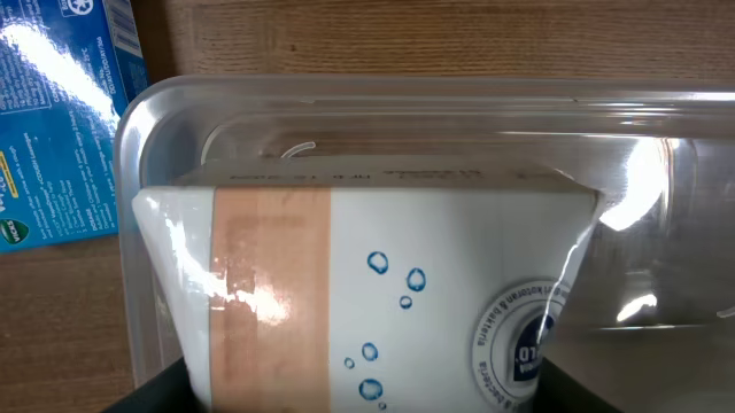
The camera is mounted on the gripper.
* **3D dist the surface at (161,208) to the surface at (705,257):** 27.5 centimeters
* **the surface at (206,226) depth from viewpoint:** 6.2 centimeters
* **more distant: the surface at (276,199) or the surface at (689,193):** the surface at (689,193)
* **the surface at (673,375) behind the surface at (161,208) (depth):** 16.4 centimeters
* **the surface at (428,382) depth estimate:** 6.5 centimeters
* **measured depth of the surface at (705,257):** 21.2 centimeters
